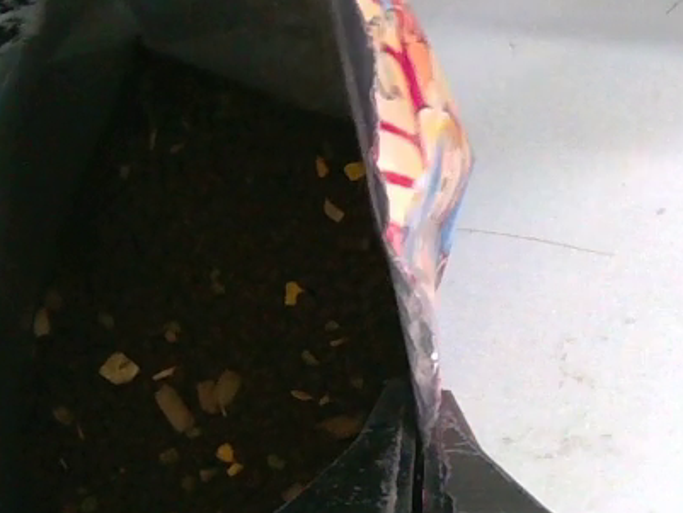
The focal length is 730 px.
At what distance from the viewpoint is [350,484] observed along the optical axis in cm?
9.2

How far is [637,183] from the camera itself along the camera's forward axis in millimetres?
409

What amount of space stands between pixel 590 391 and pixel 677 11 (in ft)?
0.738

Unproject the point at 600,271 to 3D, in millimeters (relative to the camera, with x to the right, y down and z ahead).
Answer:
(150, 9, 409)

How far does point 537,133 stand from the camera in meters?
0.416

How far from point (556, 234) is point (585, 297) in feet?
0.132

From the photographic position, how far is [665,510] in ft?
1.307

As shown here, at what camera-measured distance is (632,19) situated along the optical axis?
0.414 m

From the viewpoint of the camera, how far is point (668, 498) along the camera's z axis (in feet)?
1.307

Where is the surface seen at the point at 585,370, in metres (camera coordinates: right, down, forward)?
(0.141, 0.066, 0.407)

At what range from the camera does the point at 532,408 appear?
41.0 centimetres

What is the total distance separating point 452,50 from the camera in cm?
42.3

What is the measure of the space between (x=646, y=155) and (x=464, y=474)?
0.365 metres

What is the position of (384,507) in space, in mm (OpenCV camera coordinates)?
(5, 29, 84)

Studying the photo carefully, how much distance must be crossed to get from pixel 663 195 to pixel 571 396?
128 mm

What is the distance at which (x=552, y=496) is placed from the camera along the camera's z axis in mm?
406
